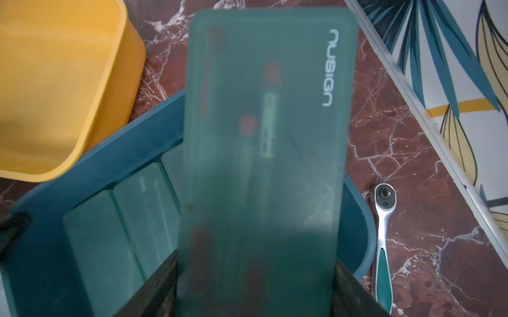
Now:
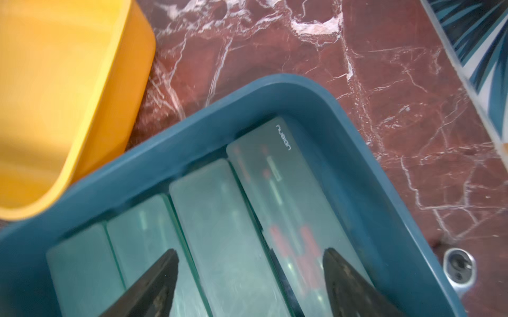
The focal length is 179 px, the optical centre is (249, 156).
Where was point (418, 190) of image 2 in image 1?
[355, 145]
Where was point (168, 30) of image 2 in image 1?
[155, 40]
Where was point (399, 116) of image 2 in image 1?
hidden
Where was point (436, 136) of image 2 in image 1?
[366, 104]
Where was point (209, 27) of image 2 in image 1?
[188, 36]
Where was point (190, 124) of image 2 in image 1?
[173, 101]
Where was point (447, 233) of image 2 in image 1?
[379, 175]
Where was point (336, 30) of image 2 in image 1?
hidden
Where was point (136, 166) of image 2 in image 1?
[134, 138]
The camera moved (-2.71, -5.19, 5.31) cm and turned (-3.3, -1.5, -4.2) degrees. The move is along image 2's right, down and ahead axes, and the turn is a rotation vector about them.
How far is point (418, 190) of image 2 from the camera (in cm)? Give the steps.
Same point in image 1: (355, 145)
Lens distortion: small
Corrected for the turn = (355, 145) rotated by (3.3, 1.5, 4.2) degrees = (363, 142)
Disparity in x = 363 - 418 = -55 px
Pixels from centre = 363 - 249 = 114 px
Depth = (focal length · move right - pixels from centre · move ahead) / disparity = (179 · (-2.71) - 114 · 5.31) / (-55) = (-485.09 - 605.34) / (-55) = -1090.43 / (-55) = 19.8 cm
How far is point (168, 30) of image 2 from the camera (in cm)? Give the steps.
Same point in image 1: (155, 40)
Lens distortion: small, but non-square pixels can throw off triangulation
Depth ≈ 24.7 cm
